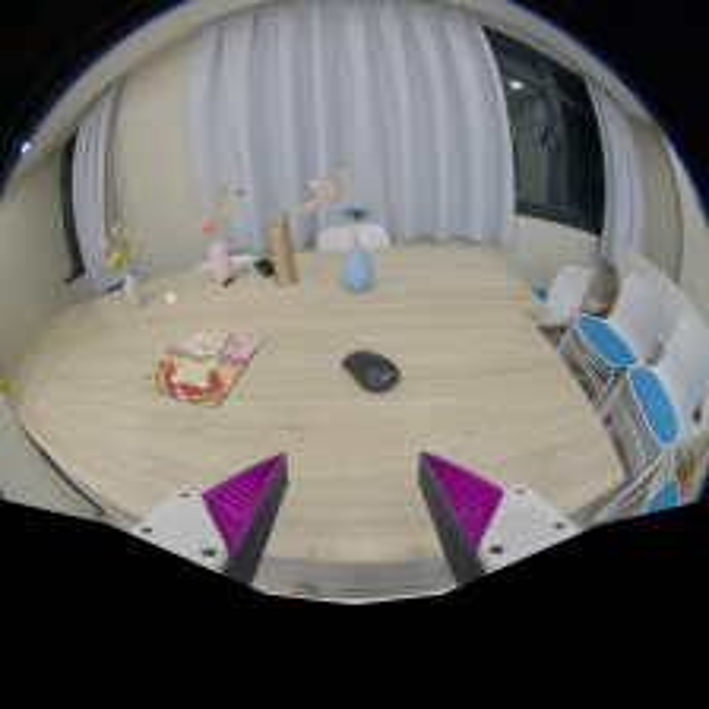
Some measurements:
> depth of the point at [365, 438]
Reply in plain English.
The picture puts the point at [365, 438] at a depth of 37.1 centimetres.
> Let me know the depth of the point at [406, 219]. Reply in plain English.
The depth at the point at [406, 219] is 124.7 centimetres.
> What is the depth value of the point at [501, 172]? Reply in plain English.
From where the picture was taken, the point at [501, 172] is about 109.5 centimetres away.
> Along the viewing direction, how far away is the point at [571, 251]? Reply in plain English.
The point at [571, 251] sits 140.1 centimetres from the camera.
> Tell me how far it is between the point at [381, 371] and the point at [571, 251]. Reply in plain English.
Straight-line distance, the point at [381, 371] to the point at [571, 251]: 193.7 centimetres.
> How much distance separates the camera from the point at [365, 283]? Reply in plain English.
From the lens, the point at [365, 283] is about 69.2 centimetres away.
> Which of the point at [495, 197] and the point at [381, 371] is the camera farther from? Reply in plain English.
Of the point at [495, 197] and the point at [381, 371], the more distant from the viewpoint is the point at [495, 197].
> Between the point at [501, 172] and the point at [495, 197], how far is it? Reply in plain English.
The real-world distance between the point at [495, 197] and the point at [501, 172] is approximately 16.7 centimetres.
